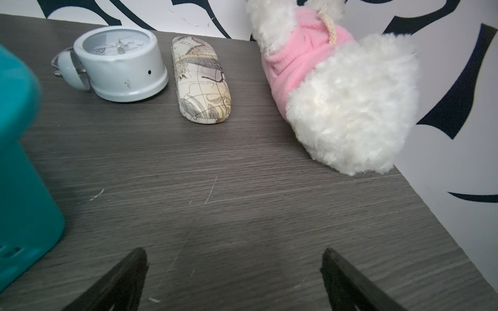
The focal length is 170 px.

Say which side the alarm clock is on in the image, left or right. left
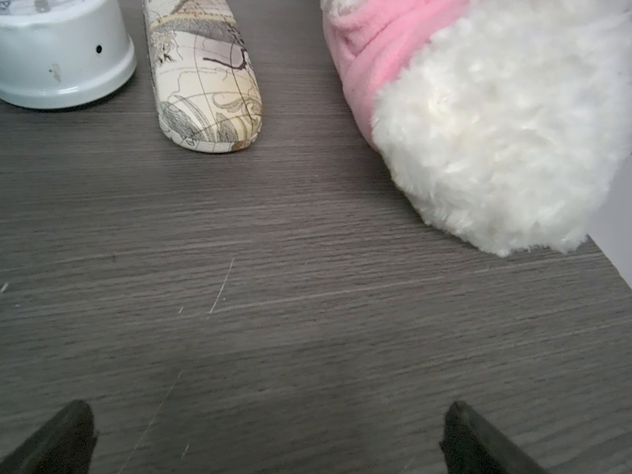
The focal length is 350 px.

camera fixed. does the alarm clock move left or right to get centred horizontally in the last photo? right
